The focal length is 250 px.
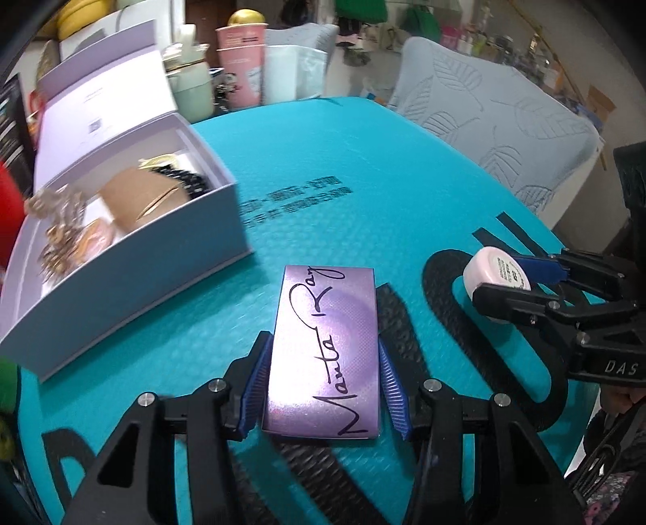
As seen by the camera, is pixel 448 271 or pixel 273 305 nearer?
pixel 273 305

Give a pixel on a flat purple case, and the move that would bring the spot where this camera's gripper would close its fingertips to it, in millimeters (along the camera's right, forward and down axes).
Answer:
(324, 347), offset (2, -22, -1)

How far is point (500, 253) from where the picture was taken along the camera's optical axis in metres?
0.13

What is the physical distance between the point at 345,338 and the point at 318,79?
43.4 cm

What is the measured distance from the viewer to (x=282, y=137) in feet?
0.91

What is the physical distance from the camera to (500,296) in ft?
0.35

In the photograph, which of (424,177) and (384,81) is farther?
(384,81)

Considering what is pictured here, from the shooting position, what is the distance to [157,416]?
5.7 centimetres

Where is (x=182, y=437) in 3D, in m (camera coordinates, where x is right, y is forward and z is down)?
(-0.073, 0.094, 0.086)

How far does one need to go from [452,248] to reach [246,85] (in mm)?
413

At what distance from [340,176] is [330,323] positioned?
0.550 ft

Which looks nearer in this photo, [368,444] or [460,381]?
[368,444]

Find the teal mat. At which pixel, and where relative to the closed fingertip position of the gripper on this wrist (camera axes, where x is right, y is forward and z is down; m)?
(363, 162), offset (0.047, 0.122, -0.158)

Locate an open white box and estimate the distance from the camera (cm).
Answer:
(133, 258), 10.6 cm

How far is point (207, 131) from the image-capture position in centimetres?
28.3

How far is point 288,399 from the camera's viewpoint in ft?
0.31

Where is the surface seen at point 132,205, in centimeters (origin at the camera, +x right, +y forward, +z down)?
(-13.7, 13.6, -4.9)

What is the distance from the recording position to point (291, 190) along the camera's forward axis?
212mm

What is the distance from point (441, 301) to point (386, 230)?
0.07m

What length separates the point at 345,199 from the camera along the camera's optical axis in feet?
0.69
